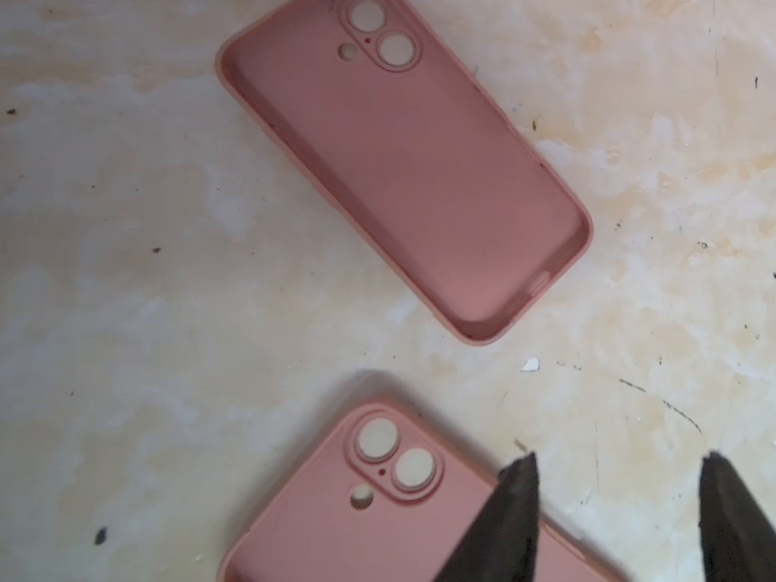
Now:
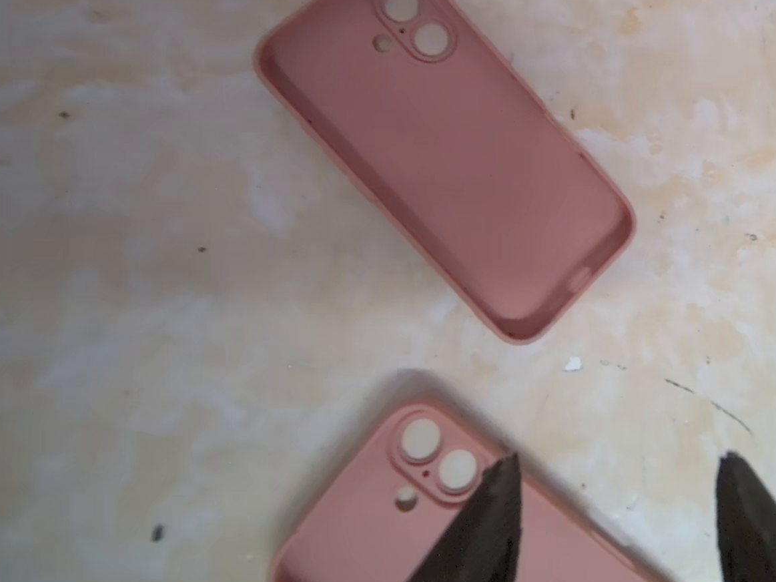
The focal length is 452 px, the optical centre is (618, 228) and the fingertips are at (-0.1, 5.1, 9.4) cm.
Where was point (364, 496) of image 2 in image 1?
[319, 495]
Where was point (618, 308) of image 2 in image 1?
[574, 311]
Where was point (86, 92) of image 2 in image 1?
[36, 90]
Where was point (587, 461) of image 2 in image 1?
[542, 458]
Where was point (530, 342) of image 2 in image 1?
[489, 343]
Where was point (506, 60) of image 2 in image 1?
[470, 72]
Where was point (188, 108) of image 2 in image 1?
[145, 109]
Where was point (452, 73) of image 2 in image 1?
[416, 82]
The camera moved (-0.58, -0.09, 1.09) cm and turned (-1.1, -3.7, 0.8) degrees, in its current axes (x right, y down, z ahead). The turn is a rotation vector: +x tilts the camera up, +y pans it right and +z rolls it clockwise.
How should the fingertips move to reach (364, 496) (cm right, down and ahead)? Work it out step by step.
Same point in image 1: (319, 495)
Lens distortion: small
Corrected for the turn = (319, 495) rotated by (1.1, 3.7, -0.8) degrees = (366, 477)
Disparity in y = 477 - 496 = -19 px
Pixels from centre = 477 - 228 = 249 px
Depth = (focal length · move down - pixels from centre · move ahead) / disparity = (452 · (-0.09) - 249 · 1.09) / (-19) = (-40.68 - 271.41) / (-19) = -312.09 / (-19) = 16.4 cm
Right of the camera ≈ -9.3 cm
Down from the camera ≈ 9.1 cm
From the fingertips = (right, down, depth) - fingertips = (-9.3, 9.1, 16.4) - (-0.1, 5.1, 9.4) = (-9.2, 4.0, 7.0) cm
Between the fingers? no
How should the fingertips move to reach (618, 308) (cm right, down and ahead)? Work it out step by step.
Same point in image 1: (574, 311)
Lens distortion: small
Corrected for the turn = (574, 311) rotated by (1.1, 3.7, -0.8) degrees = (605, 302)
Disparity in x = 605 - 618 = -13 px
Pixels from centre = 605 - 618 = -13 px
Depth = (focal length · move right - pixels from centre · move ahead) / disparity = (452 · (-0.58) - (-13) · 1.09) / (-13) = (-262.16 - (-14.17)) / (-13) = -247.99 / (-13) = 19.1 cm
Right of the camera ≈ 0.0 cm
Down from the camera ≈ 3.2 cm
From the fingertips = (right, down, depth) - fingertips = (0.0, 3.2, 19.1) - (-0.1, 5.1, 9.4) = (0.1, -1.9, 9.7) cm
Between the fingers? no
